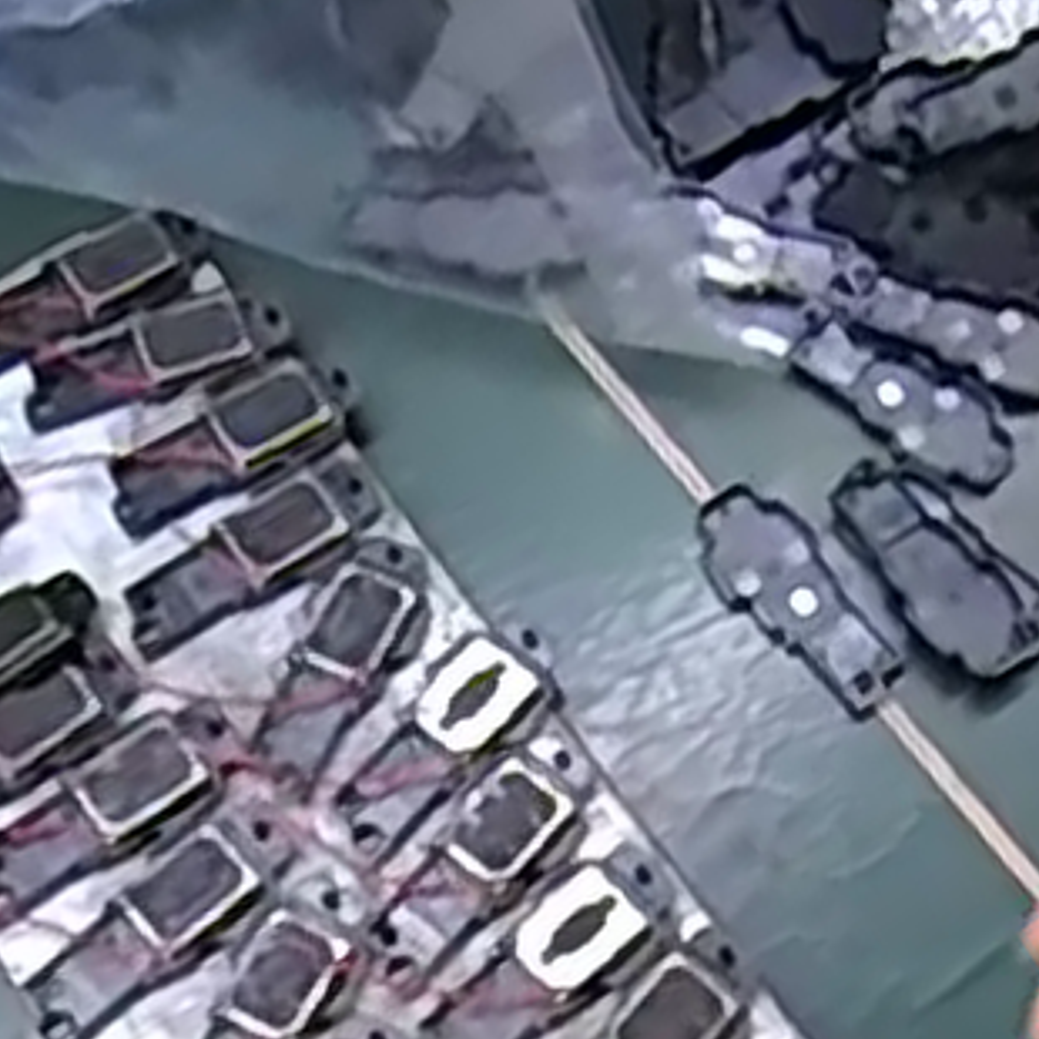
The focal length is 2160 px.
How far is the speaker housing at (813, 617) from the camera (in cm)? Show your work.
Opposite edges: (702, 504), (891, 692)
Physical size ≈ 4.0 cm
Apparent size = sqrt((891 - 702)^2 + (692 - 504)^2) = 267 px
Depth = focal length * physical size / apparent size = 2160 * 4.0 / 267 = 32.4 cm
